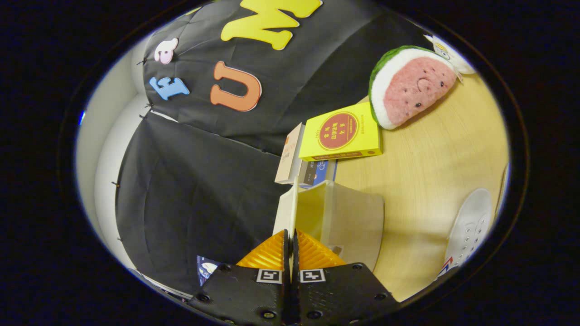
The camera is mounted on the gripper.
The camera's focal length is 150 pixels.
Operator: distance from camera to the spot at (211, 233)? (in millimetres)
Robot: About 822 millimetres.
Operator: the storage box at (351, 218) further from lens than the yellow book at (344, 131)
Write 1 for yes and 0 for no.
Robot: 0
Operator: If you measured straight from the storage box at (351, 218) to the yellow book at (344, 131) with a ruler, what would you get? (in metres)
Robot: Best guess: 0.287 metres.
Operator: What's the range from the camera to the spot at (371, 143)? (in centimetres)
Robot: 32.3 centimetres or so.
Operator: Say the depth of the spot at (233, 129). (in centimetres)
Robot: Looks like 93.6 centimetres.
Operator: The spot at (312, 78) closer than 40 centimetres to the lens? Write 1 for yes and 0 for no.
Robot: 0
